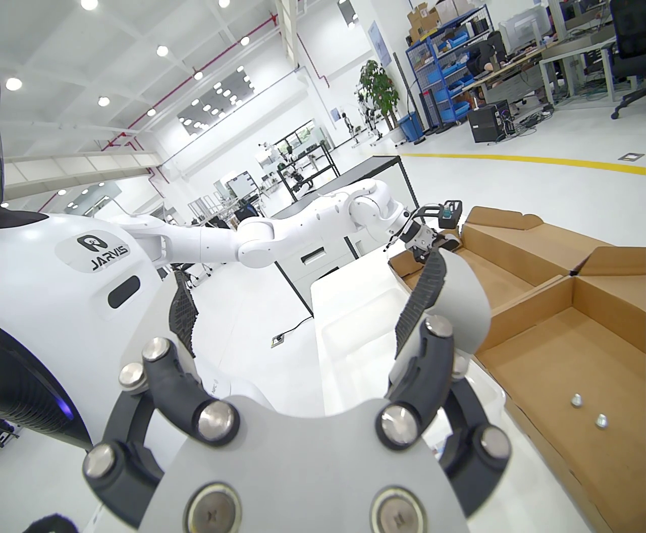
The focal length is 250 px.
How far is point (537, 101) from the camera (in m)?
3.152
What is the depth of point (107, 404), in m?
0.300
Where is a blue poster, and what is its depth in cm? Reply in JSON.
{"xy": [376, 41], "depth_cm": 393.4}
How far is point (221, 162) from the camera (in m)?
6.168
